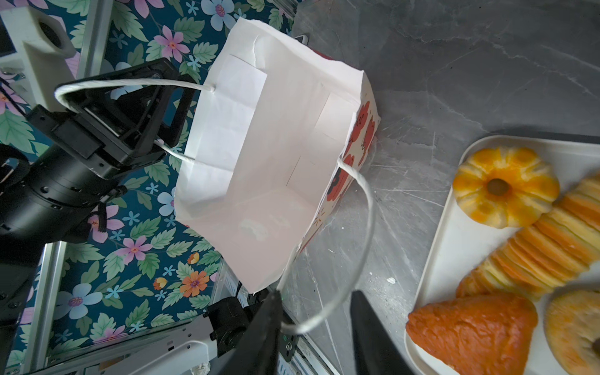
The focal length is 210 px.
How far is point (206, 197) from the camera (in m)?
0.262
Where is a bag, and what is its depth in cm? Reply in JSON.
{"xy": [261, 115], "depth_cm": 26.5}
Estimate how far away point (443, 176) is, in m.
0.306
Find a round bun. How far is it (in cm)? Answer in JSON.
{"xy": [505, 185], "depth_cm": 22.8}
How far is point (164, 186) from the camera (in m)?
0.583
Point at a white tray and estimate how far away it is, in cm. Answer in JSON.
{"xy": [465, 240], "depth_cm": 27.7}
